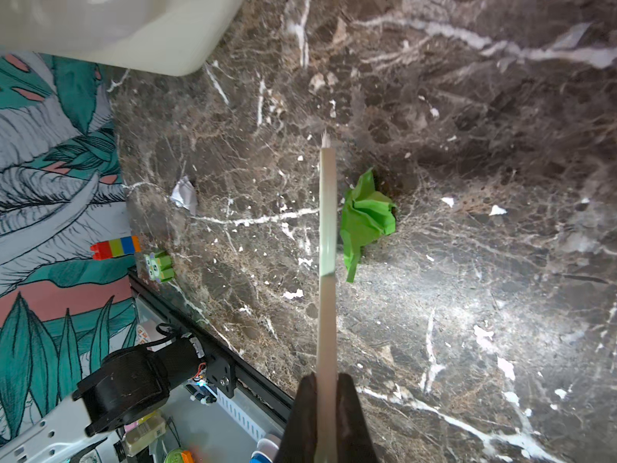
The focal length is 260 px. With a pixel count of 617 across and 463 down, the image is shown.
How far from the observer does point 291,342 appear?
30.5cm

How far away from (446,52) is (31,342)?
2.638 ft

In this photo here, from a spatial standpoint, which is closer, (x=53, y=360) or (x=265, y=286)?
(x=265, y=286)

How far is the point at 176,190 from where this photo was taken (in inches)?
14.04

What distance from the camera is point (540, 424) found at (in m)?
0.16

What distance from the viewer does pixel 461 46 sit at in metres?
0.15

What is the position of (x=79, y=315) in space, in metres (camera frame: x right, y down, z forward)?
(-0.501, 0.173, 0.594)

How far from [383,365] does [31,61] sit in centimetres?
70.5

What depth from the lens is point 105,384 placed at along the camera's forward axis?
0.35 metres

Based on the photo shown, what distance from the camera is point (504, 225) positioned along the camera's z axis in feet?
0.50

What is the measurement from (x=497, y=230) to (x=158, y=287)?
0.59m

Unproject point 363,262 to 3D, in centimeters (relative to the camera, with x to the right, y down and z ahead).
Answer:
(4.8, 2.6, 22.2)

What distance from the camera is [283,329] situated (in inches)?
12.23

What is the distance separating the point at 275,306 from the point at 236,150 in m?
0.17

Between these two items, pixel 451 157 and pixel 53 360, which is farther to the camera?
pixel 53 360

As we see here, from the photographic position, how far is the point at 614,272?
4.92 inches

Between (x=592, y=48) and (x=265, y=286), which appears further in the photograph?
(x=265, y=286)

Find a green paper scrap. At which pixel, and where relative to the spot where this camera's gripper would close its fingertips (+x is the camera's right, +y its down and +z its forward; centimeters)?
(366,216), offset (4.0, -6.4, 10.4)
